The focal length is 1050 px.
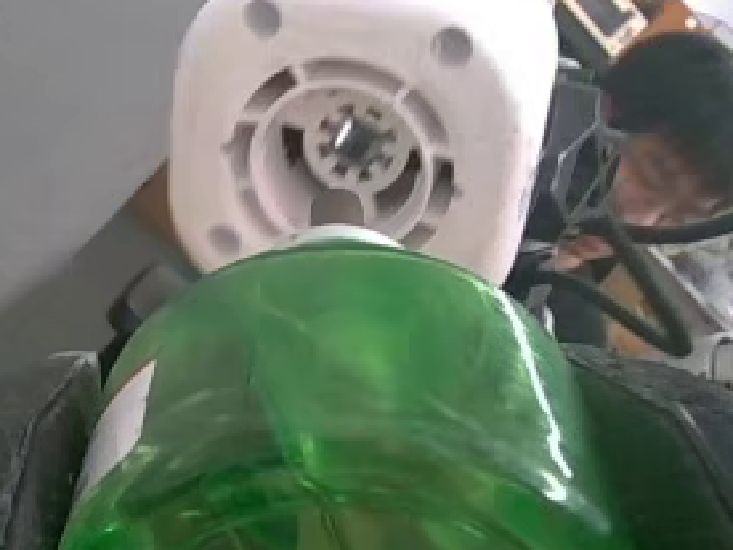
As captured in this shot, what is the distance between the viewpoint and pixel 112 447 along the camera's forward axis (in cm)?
7.5

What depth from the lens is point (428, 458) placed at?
0.068 metres

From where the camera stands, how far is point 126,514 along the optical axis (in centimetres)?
6.9

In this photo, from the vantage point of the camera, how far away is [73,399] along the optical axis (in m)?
0.084

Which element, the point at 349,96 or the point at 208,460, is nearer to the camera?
the point at 208,460

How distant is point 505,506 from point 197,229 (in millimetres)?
92

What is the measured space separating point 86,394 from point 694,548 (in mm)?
48

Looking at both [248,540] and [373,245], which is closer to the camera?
[248,540]

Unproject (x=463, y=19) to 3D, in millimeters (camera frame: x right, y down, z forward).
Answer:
(12, -32, 134)

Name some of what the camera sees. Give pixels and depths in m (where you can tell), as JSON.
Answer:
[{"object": "person", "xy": [694, 120]}, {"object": "heater", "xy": [373, 120], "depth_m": 0.142}, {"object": "bottle", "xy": [346, 546]}]

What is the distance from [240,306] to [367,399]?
16 millimetres

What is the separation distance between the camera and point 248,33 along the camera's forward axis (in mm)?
139

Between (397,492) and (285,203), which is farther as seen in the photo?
(285,203)

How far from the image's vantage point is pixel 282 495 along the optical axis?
6.8cm

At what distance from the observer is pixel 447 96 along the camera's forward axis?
0.138m

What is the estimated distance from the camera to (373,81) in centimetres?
14.0

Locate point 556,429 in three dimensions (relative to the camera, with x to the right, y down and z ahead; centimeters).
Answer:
(1.3, 1.1, 7.7)

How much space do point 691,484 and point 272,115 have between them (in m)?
0.086
